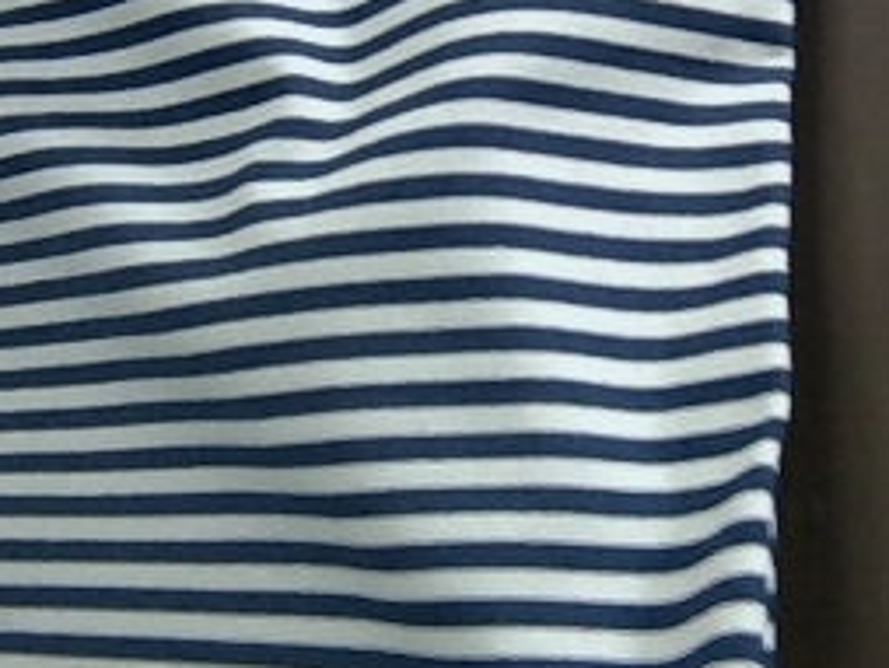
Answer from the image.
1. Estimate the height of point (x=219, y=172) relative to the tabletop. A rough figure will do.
~0 centimeters
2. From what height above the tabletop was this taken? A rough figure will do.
~24 centimeters
